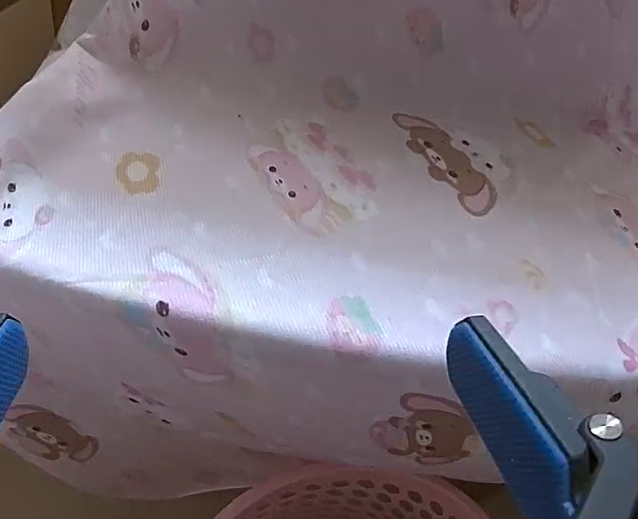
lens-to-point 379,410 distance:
21.9 cm.
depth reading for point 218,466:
39.1 cm.
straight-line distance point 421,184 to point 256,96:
11.9 cm.
